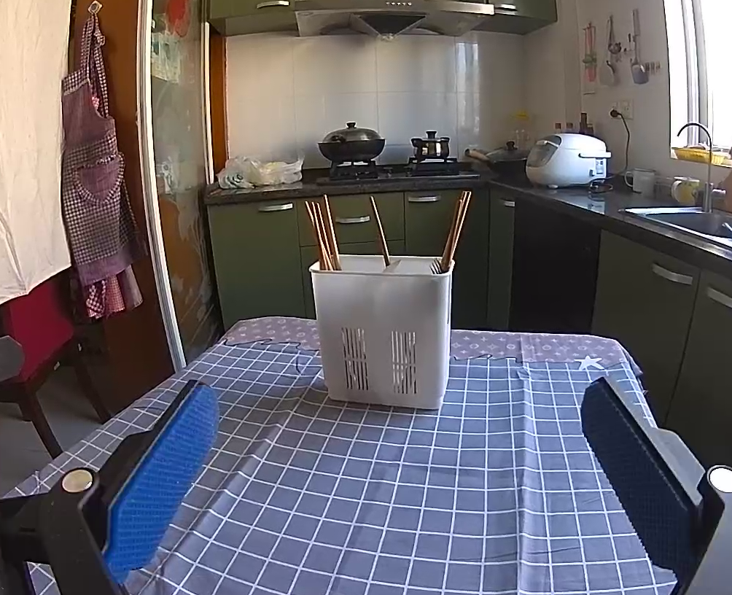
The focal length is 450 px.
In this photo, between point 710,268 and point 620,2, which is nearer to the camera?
point 710,268

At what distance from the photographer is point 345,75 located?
221.3cm

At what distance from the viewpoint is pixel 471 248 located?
2.038 metres

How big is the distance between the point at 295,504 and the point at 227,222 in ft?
5.600

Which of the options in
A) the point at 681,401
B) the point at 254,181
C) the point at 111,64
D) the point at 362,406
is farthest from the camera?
the point at 254,181

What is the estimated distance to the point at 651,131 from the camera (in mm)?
1449

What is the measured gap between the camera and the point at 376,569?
0.286 metres

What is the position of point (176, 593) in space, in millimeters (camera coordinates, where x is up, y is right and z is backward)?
(-218, -141, -255)

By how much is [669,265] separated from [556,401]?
0.611 metres

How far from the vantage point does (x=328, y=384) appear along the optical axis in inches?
19.85

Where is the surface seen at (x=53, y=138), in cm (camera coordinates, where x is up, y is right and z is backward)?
(47.1, -99.3, -109.4)

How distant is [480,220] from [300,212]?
0.813 m

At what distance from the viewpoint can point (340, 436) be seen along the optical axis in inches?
17.50

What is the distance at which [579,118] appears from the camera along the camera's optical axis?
6.269 ft

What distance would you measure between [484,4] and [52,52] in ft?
5.915

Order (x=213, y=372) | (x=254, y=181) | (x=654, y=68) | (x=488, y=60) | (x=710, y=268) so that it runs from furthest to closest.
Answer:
(x=488, y=60) > (x=254, y=181) > (x=654, y=68) > (x=710, y=268) > (x=213, y=372)

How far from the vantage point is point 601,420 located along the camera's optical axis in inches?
3.77

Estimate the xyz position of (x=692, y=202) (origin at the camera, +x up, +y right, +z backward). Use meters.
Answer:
(0.296, 1.075, -1.174)

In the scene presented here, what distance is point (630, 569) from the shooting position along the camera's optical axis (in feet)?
0.796

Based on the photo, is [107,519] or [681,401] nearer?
[107,519]

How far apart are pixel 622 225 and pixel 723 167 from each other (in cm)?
57.5

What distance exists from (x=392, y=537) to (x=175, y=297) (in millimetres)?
1392

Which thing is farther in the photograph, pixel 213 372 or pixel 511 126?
pixel 511 126
